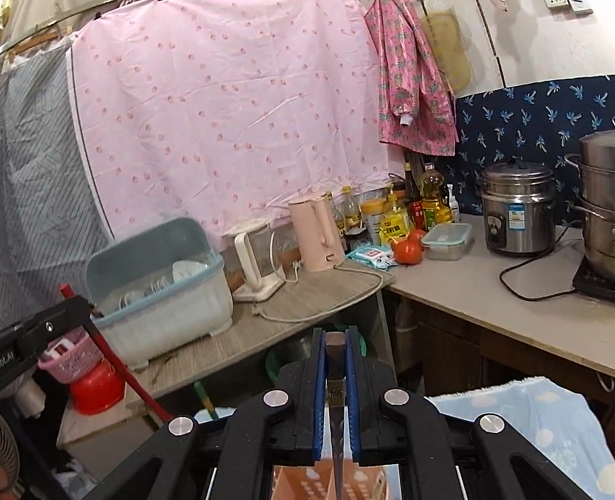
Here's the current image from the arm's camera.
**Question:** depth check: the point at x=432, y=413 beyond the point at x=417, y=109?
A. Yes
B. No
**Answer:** B

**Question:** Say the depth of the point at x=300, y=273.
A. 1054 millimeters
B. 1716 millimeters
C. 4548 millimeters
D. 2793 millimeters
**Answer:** A

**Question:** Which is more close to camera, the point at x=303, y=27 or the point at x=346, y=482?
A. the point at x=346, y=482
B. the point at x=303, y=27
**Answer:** A

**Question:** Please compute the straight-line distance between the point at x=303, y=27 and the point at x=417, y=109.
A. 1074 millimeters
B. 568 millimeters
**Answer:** B

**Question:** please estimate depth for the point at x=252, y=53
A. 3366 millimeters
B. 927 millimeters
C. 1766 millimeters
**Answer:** B

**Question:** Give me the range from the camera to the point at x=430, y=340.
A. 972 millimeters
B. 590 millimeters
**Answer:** A

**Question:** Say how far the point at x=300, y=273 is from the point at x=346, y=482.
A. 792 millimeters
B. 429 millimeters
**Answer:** A

